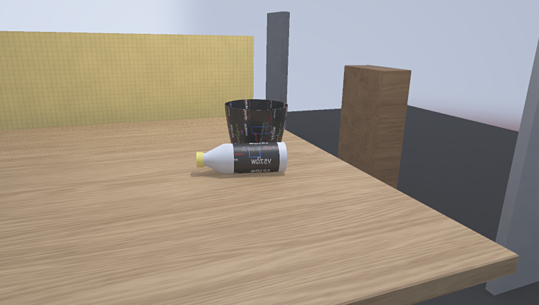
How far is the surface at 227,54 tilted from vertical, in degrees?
0

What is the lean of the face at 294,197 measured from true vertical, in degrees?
90

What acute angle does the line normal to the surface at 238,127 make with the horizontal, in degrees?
9

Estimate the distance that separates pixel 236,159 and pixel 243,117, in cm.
11.0

